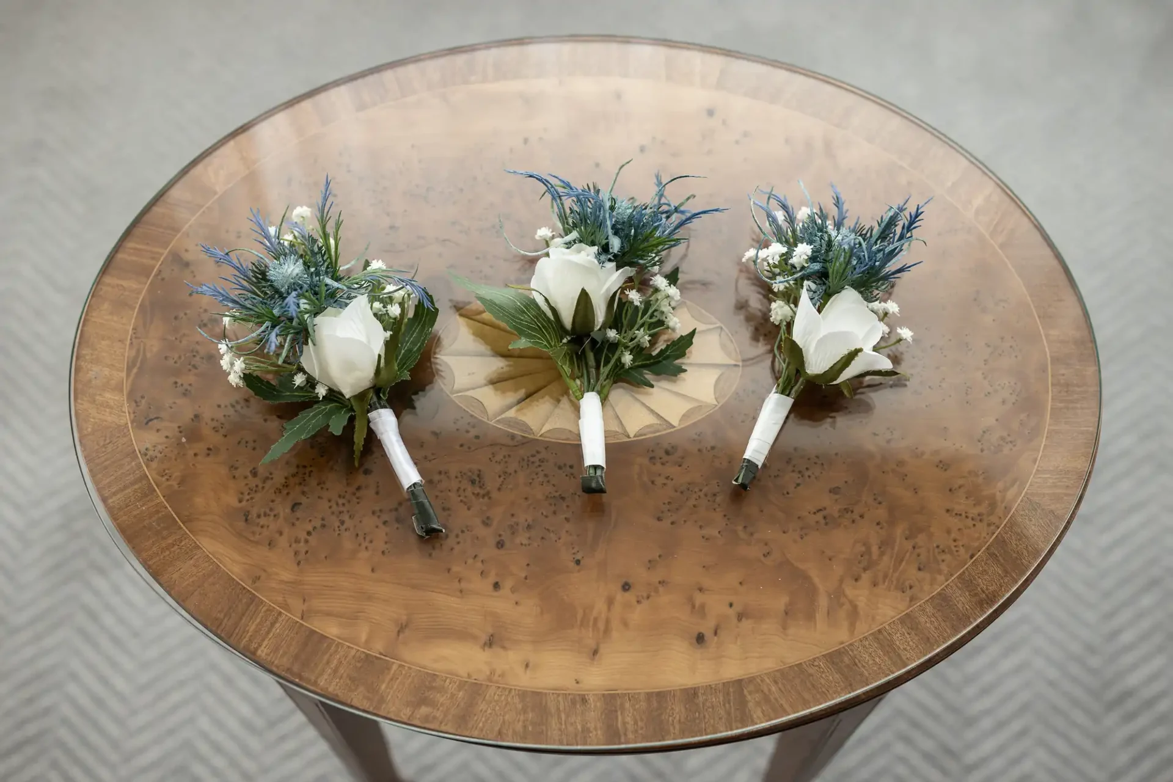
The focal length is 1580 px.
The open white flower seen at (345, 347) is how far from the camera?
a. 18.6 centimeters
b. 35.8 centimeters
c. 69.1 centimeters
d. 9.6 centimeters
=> c
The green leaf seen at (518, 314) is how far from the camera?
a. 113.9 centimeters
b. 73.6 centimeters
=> b
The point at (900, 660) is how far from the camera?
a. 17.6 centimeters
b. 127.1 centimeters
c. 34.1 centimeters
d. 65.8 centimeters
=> d
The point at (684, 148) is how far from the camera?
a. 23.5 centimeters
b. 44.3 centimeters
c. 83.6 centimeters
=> c
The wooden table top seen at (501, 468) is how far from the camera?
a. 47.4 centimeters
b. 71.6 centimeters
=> b
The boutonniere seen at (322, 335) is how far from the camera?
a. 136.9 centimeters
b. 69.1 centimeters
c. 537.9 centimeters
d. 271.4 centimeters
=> b
